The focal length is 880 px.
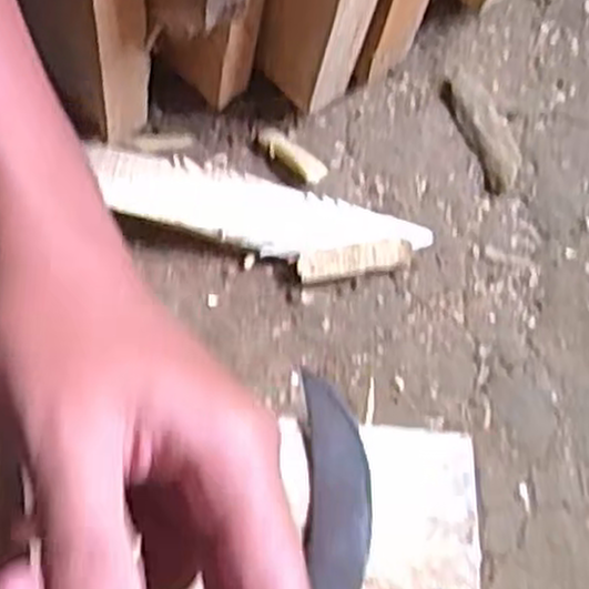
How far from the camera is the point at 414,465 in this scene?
15.07 inches

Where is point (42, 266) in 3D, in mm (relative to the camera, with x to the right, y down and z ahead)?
(-67, -7, 230)

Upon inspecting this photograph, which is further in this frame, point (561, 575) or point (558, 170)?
point (558, 170)

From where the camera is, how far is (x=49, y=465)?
0.198 m

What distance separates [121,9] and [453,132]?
23.2 centimetres

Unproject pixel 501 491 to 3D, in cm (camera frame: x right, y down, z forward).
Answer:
(11.4, 10.9, 50.3)

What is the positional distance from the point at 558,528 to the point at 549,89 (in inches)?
10.52

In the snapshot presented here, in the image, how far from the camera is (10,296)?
8.85 inches

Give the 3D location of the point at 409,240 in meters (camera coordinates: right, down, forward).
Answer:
(0.067, -0.032, 0.524)

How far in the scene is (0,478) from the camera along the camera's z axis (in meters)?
0.356

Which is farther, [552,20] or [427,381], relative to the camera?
[552,20]

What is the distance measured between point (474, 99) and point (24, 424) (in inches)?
16.69

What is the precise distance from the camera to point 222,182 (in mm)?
510

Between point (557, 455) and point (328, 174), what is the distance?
0.684 ft

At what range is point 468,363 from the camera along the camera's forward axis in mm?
523

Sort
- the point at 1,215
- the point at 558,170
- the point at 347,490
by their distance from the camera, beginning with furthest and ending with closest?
the point at 558,170 → the point at 347,490 → the point at 1,215

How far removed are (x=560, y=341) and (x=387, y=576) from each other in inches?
8.60

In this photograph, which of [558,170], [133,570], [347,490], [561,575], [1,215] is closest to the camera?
[133,570]

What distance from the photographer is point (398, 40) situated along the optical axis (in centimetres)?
53.5

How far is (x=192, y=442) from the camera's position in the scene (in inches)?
8.51

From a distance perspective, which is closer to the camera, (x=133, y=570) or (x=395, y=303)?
(x=133, y=570)

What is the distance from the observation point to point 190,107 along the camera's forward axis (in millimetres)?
550
